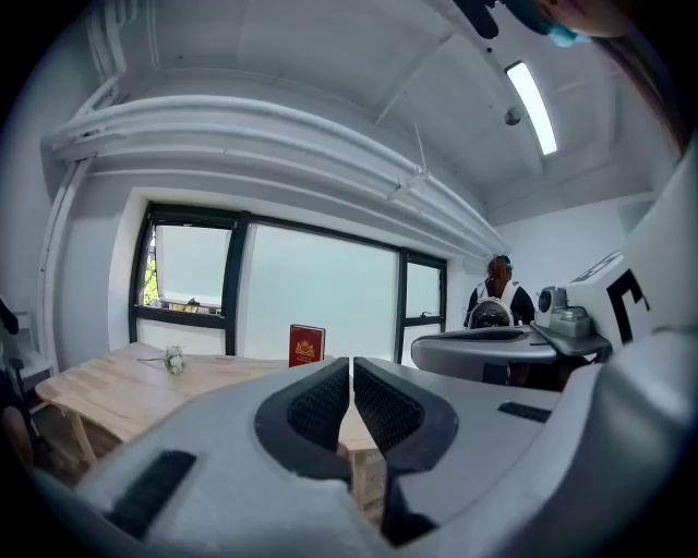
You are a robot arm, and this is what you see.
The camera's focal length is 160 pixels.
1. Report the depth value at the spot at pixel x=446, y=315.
Approximately 2.14 m
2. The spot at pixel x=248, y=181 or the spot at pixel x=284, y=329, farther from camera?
The spot at pixel x=284, y=329
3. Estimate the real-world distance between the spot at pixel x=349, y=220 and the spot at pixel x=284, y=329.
Approximately 1.06 m
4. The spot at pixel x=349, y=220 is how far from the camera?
Approximately 1.28 m
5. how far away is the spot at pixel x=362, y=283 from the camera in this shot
Approximately 1.68 m
